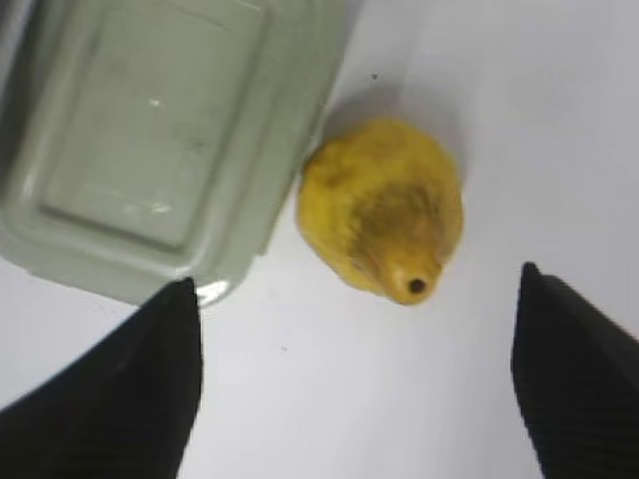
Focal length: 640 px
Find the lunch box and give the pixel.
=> x=162, y=92
